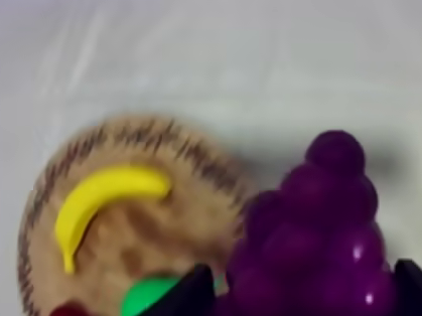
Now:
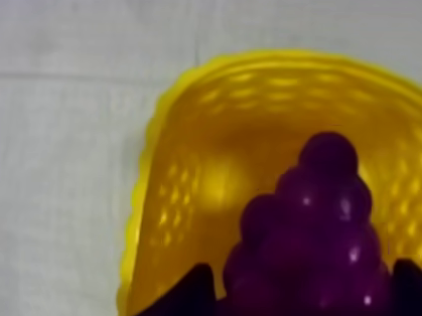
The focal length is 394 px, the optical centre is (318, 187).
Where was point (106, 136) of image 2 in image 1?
out of view
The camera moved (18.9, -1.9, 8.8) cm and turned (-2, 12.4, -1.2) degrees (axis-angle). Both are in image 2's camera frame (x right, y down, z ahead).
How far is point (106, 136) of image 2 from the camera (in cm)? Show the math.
In image 1: out of view, so can't triangulate
Estimated depth: about 26.4 cm
